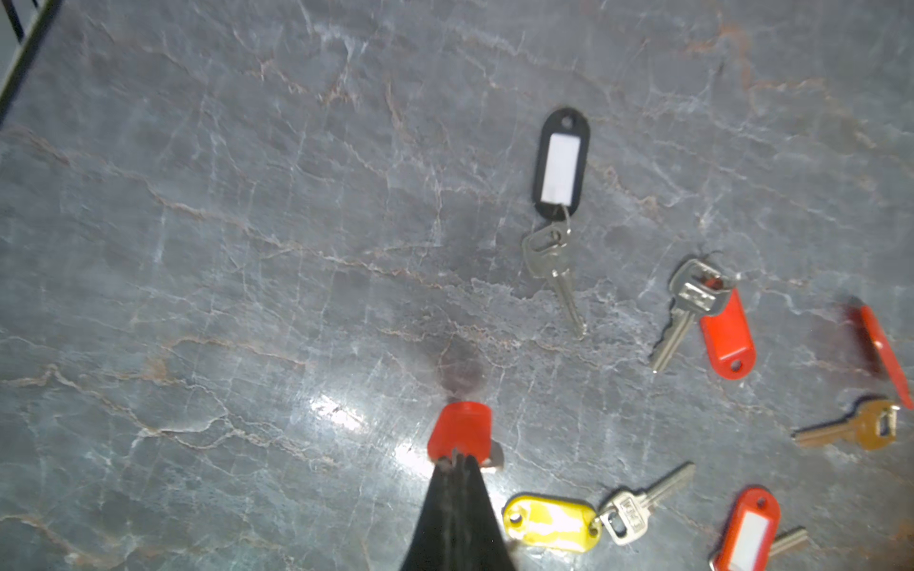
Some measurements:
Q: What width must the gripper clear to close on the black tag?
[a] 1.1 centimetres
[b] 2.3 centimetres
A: b
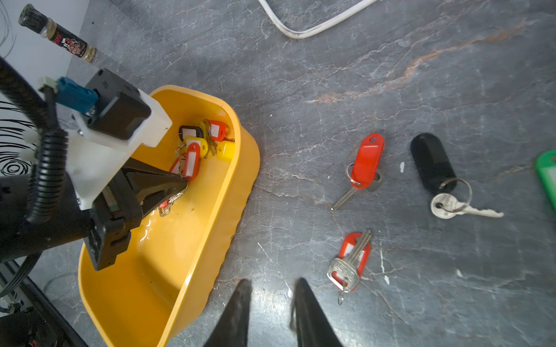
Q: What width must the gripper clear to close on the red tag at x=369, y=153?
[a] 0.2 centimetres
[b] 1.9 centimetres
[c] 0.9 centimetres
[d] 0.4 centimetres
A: b
